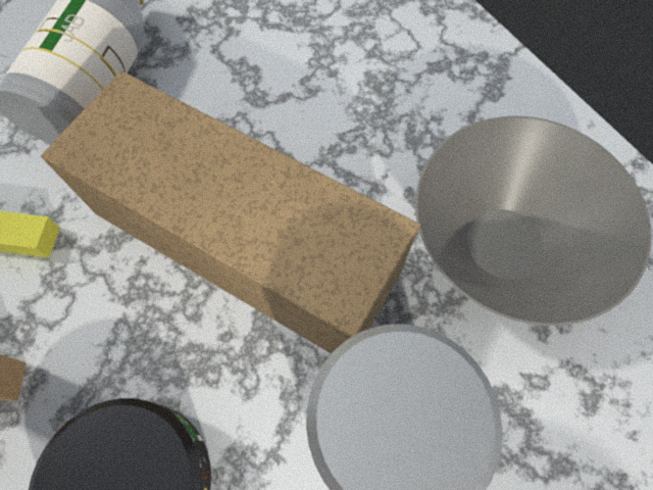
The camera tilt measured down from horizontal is 67°.
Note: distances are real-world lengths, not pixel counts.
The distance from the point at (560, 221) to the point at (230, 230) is 211 mm.
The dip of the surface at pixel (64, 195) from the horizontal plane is 0°.
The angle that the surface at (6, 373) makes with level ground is 90°.
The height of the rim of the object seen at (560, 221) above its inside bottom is 46 mm.
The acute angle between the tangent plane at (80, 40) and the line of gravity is 59°.
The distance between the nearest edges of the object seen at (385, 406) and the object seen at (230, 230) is 4 mm.
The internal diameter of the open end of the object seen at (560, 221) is 130 mm.
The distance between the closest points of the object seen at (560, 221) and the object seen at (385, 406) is 42 mm.
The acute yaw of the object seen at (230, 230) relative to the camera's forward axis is 59°.
